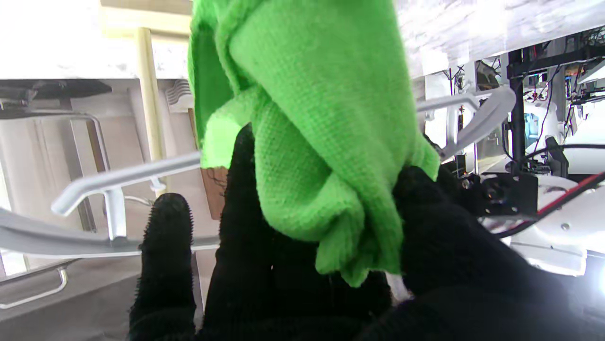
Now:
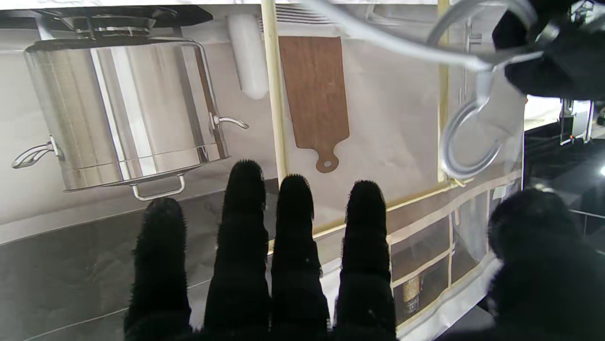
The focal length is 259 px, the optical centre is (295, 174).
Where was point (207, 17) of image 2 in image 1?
[103, 89]
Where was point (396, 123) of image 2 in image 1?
hidden
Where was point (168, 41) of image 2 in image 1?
[52, 115]
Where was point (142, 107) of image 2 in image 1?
[11, 190]
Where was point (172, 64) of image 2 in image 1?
[56, 139]
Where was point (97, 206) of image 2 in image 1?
out of view
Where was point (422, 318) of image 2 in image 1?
out of view
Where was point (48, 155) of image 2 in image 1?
out of view
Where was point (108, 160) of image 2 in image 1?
out of view
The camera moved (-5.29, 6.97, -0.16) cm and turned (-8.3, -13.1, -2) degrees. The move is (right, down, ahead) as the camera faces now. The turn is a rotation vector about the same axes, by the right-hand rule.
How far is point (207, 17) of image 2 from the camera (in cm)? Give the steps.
Same point in image 1: (103, 89)
Lens distortion: small
Without the rotation = (103, 89) rotated by (8.3, 13.1, 2) degrees = (178, 54)
Disparity in y = 54 − 17 = 37 px
Pixels from centre = 54 − 174 = -120 px
Depth = (focal length × move down − pixels from centre × move ahead) ÷ disparity = (259 × 6.97 − (-120) × (-0.16)) ÷ 37 = (1805.23 − 19.2) ÷ 37 = 1786.03 ÷ 37 = 48.3 cm
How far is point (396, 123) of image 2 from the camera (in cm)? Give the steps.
Same point in image 1: hidden, so can't triangulate
Estimated depth ≈ 72.3 cm
